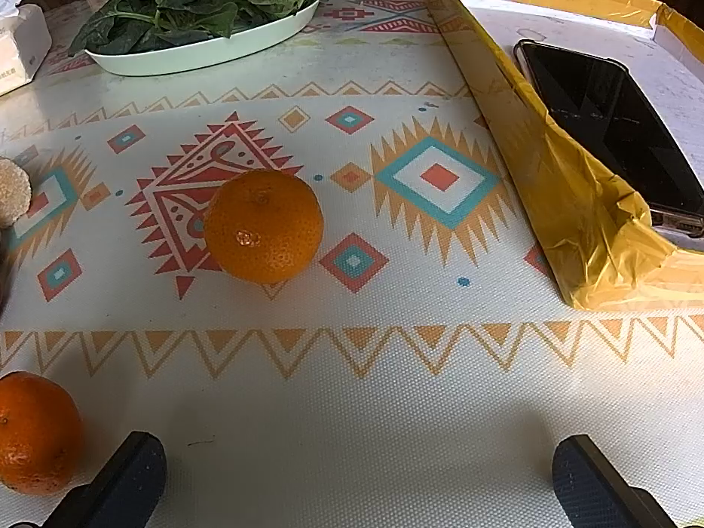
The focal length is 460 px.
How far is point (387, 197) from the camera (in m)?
0.174
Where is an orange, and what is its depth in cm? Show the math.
Position in the image: (263, 227)
Edges: (208, 208), (319, 243)
Size in pixels = sqrt((319 - 208)**2 + (243 - 208)**2) = 116 px
True size ~ 3.5 cm
Distance = focal length * true size / size in pixels = 460 * 3.5 / 116 = 13.9 cm
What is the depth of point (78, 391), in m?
0.125
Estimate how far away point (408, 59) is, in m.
0.251
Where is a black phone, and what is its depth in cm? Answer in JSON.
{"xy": [594, 97], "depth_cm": 20.6}
